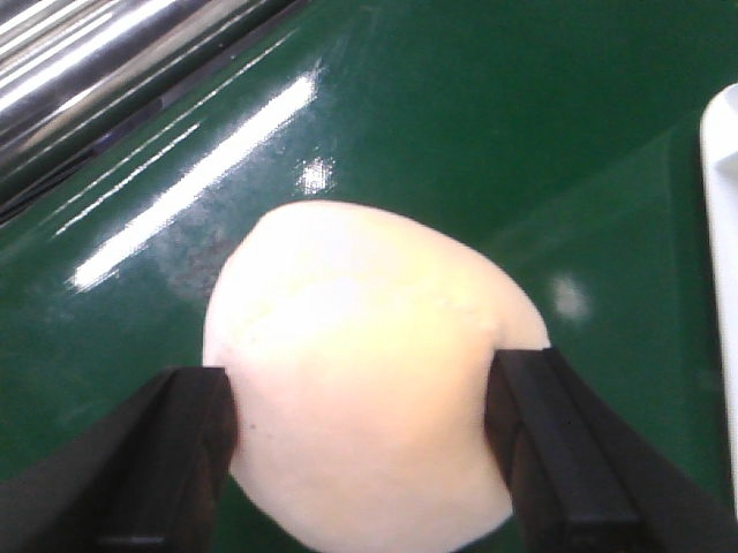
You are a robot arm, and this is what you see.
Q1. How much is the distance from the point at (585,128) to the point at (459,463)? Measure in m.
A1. 0.143 meters.

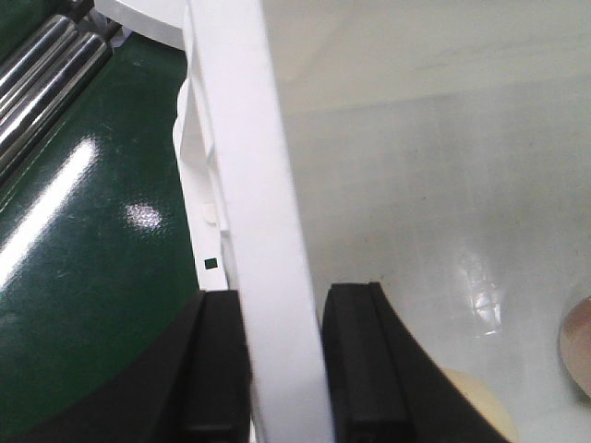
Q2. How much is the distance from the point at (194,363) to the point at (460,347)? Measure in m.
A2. 0.296 meters.

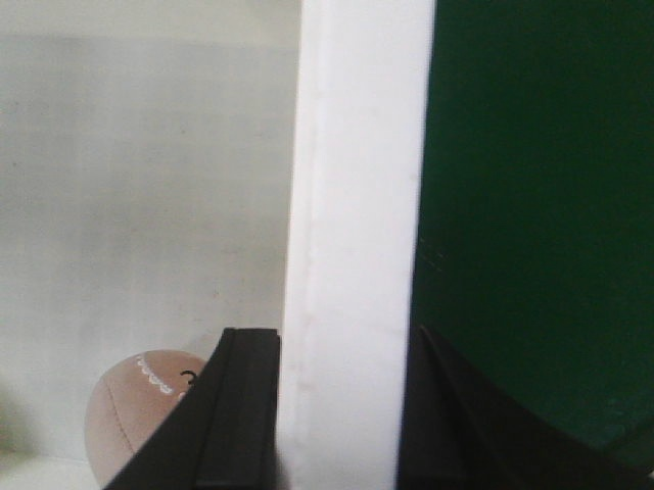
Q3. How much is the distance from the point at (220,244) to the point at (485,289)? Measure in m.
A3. 0.197 meters.

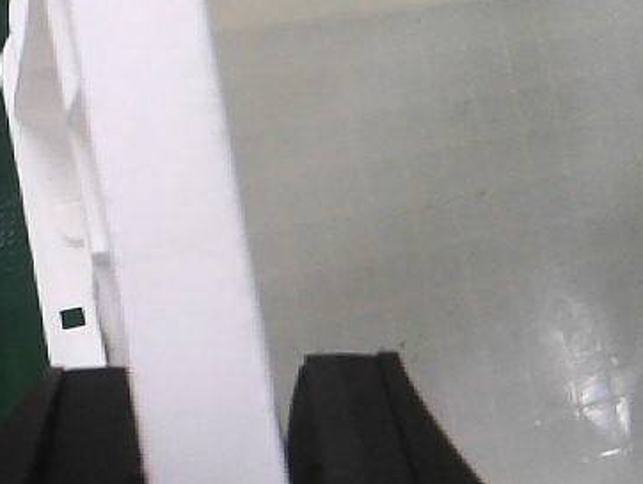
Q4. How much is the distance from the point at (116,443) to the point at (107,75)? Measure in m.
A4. 0.039 meters.

